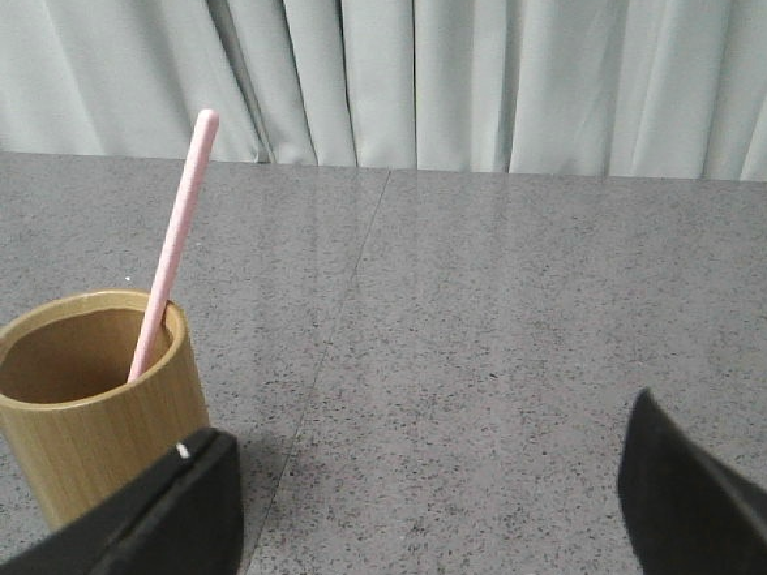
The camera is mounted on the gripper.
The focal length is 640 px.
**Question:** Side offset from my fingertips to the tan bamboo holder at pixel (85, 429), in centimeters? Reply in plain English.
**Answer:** Seen from the wrist camera, the tan bamboo holder at pixel (85, 429) is offset from the fingertips by 13.1 cm left.

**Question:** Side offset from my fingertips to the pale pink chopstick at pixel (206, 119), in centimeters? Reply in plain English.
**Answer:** Seen from the wrist camera, the pale pink chopstick at pixel (206, 119) is offset from the fingertips by 9.0 cm left.

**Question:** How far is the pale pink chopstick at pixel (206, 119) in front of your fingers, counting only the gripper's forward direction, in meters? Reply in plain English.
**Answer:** Depth-wise, along the approach, the pale pink chopstick at pixel (206, 119) lies in front of the fingers by 0.178 m.

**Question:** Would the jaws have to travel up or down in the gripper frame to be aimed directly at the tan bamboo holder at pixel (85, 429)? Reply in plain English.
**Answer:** In gripper coordinates, the vertical direction toward the tan bamboo holder at pixel (85, 429) is down.

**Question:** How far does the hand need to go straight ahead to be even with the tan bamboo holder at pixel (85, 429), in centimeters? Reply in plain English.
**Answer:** Along the tool axis, the tan bamboo holder at pixel (85, 429) sits beyond the tool tip by 11.9 cm.

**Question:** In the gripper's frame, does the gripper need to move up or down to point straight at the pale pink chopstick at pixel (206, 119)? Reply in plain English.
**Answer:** In the tool frame, pointing straight at the pale pink chopstick at pixel (206, 119) requires the gripper to move up.

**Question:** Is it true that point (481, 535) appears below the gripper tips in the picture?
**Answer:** Yes.

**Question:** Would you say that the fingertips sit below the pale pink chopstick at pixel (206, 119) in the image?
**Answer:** Yes.

